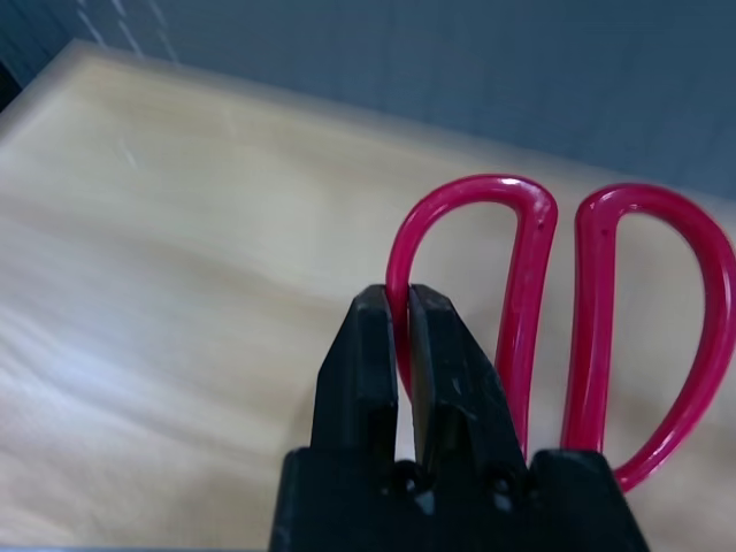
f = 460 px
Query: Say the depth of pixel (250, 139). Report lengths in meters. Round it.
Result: 0.23
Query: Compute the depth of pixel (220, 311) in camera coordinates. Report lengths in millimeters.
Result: 182
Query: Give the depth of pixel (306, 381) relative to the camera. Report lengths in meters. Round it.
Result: 0.17
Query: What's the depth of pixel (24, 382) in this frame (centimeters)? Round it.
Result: 17
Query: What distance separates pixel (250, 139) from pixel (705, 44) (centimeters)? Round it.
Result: 19
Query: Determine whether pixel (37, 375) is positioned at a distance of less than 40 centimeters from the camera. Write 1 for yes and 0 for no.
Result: 1
